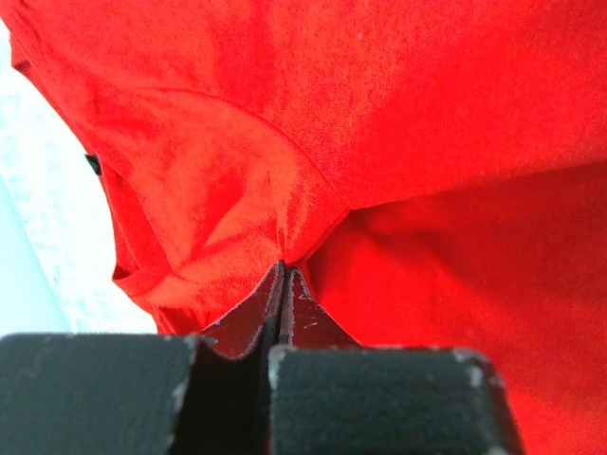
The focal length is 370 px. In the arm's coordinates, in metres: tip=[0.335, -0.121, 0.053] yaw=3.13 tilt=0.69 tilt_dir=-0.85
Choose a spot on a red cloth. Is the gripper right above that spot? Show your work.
Red cloth: pixel (405, 149)
Spot straight below the gripper: (311, 254)
Error right in the picture ≈ 0.033 m
Error up in the picture ≈ 0.049 m
Picture right, in the arm's axes = (cos(yaw), sin(yaw)) = (cos(3.13), sin(3.13)) = (-1.000, 0.012)
Picture up, in the arm's axes = (-sin(yaw), cos(yaw)) = (-0.012, -1.000)
Move = error right · picture right + error up · picture up = 0.033 · (-1.000, 0.012) + 0.049 · (-0.012, -1.000) = (-0.034, -0.049) m
Target = tip + move = (0.335, -0.121) + (-0.034, -0.049) = (0.301, -0.170) m
Length of the move = √((-0.034)² + (-0.049)²) = 0.060 m
Lined up (within 0.02 m)? 0.060 ≥ 0.02, so no
